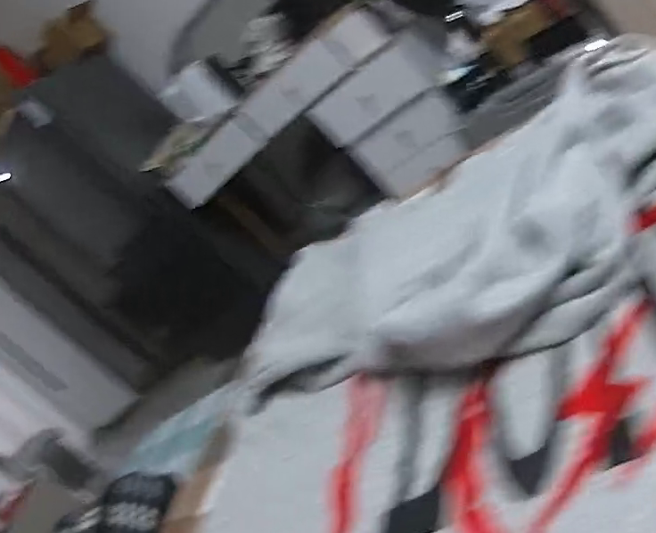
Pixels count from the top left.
Q: Now find how far pixel (155,370) is from pixel (6,413).
a: 1.13 m
b: 1.74 m
c: 2.69 m
A: a
Q: Now find how far pixel (143,109) is from the dark fridge at (58,166).
a: 0.10 m
b: 0.20 m
c: 0.40 m
d: 0.05 m
A: c
Q: Now find how far pixel (313,161) is from pixel (478,397).
a: 3.62 m
b: 1.81 m
A: b
